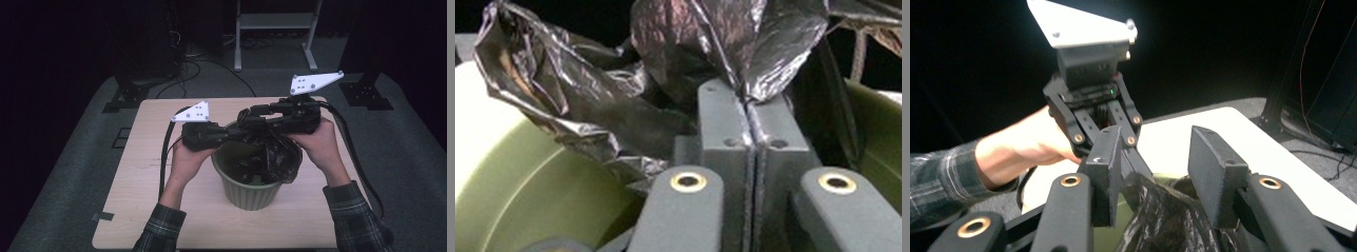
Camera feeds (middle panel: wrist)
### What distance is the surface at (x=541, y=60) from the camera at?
14.4 cm.

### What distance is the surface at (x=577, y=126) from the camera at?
14.3 cm.

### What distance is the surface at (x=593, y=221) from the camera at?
24.5 cm.

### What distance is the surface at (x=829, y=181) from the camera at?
7.5 cm.

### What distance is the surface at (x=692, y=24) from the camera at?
13.3 cm.

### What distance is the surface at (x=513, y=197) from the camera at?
20.3 cm.

